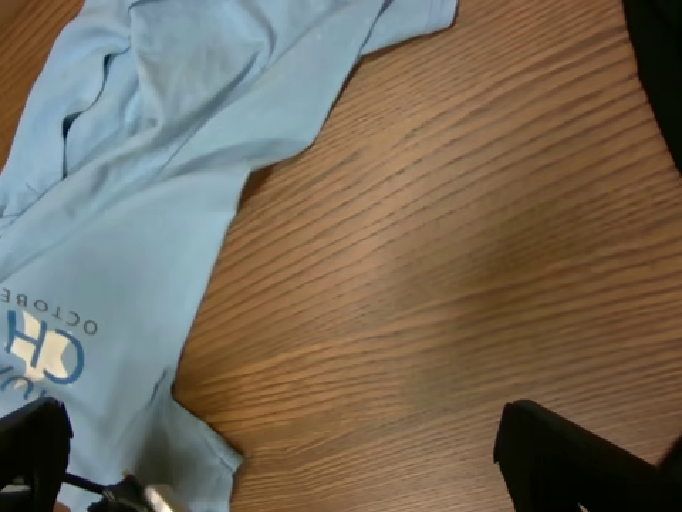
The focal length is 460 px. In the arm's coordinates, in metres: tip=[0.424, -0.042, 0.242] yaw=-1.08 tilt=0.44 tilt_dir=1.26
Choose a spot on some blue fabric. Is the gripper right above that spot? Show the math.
Blue fabric: at (20, 310)
Spot straight below the gripper: (394, 264)
Gap right in the image: about -0.362 m
Gap up in the image: about -0.065 m
Image right, in the arm's axes = (cos(yaw), sin(yaw)) = (cos(-1.08), sin(-1.08)) = (0.471, -0.882)
Image up, in the arm's axes = (-sin(yaw), cos(yaw)) = (0.882, 0.471)
Move = gap right * image right + gap up * image up = -0.362 * (0.471, -0.882) + (-0.065) * (0.882, 0.471) = (-0.228, 0.289) m
Target = tip + move = (0.424, -0.042) + (-0.228, 0.289) = (0.196, 0.247) m
Distance to move = sqrt((-0.228)^2 + 0.289^2) = 0.368 m
Lined up (within 0.02 m)? 0.368 >= 0.02, so no
